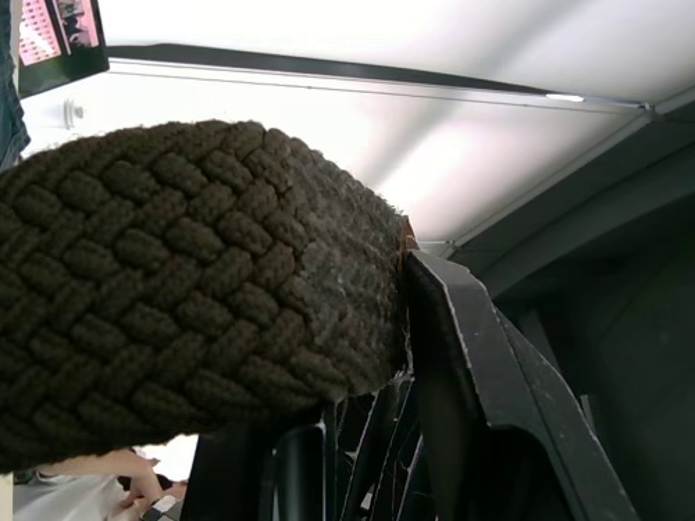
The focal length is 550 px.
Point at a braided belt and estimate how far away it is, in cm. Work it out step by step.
Location: (145, 320)
Edges: (99, 136), (159, 441)
Apparent size = √((159 - 99)² + (441 - 136)²) = 311 px
Real size ≈ 3.6 cm
Depth = focal length × real size / apparent size = 550 × 3.6 / 311 = 6.4 cm
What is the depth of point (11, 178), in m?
0.066
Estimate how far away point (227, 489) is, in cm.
6.3
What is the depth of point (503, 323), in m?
0.073
